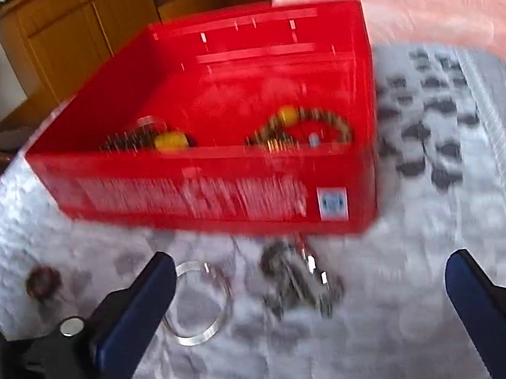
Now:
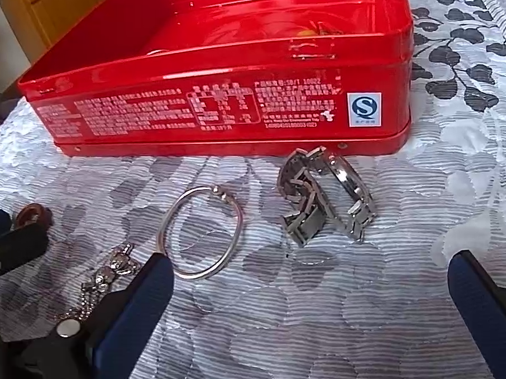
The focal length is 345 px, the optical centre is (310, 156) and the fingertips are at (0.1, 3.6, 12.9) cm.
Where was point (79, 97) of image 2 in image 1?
[81, 175]
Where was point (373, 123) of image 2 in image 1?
[340, 214]
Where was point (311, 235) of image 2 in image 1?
[288, 311]
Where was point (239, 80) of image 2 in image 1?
[224, 175]
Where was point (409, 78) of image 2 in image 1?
[375, 171]
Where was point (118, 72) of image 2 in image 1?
[116, 160]
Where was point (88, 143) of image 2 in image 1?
[90, 211]
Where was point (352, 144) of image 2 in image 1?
[323, 231]
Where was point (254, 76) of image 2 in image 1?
[237, 172]
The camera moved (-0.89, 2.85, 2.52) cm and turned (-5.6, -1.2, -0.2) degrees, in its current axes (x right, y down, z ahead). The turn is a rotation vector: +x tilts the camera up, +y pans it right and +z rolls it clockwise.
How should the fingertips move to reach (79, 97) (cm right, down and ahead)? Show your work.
Match in image 1: (81, 175)
Lens distortion: too large to triangulate
Depth ≈ 16.4 cm
Right of the camera ≈ -13.3 cm
Down from the camera ≈ -3.4 cm
From the fingertips = (right, down, depth) − fingertips = (-13.3, -3.4, 16.4) − (0.1, 3.6, 12.9) = (-13.4, -7.0, 3.5) cm
Between the fingers? no
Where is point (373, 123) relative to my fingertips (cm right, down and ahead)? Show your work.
Match in image 1: (340, 214)
Lens distortion: small
With the camera's turn undone = (340, 214) rotated by (5.6, 1.2, 0.2) degrees = (347, 180)
Shift in y = 180 − 123 = 57 px
Pixels from centre = 180 − 156 = 24 px
Depth = (focal length × move down − pixels from centre × move ahead) / shift = (345 × 2.85 − 24 × 2.52) / 57 = (983.25 − 60.48) / 57 = 922.77 / 57 = 16.2 cm
Right of the camera = (x − centre x) × depth / focal length = (373 − 310) × 16.2 / 345 = 3.0 cm
Down from the camera = (y − centre y) × depth / focal length = (123 − 156) × 16.2 / 345 = -1.5 cm
From the fingertips = (right, down, depth) − fingertips = (3.0, -1.5, 16.2) − (0.1, 3.6, 12.9) = (2.9, -5.1, 3.3) cm
Between the fingers? no
